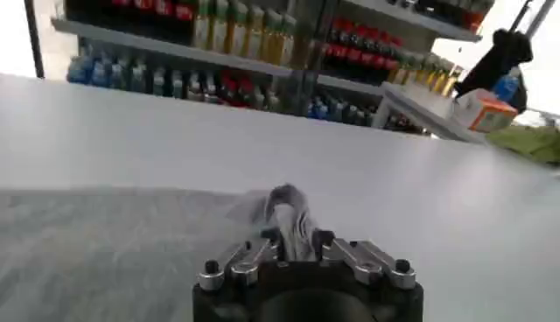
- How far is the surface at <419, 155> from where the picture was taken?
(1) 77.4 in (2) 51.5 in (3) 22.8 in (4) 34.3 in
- (3)
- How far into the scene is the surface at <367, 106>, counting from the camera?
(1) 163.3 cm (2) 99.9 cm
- (1)
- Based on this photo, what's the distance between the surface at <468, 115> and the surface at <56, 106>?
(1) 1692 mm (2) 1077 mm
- (2)
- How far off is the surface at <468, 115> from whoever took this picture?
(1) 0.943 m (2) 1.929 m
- (1)
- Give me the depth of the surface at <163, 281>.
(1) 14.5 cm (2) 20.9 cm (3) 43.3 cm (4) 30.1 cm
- (2)
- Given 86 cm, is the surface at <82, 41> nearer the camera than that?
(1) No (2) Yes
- (1)
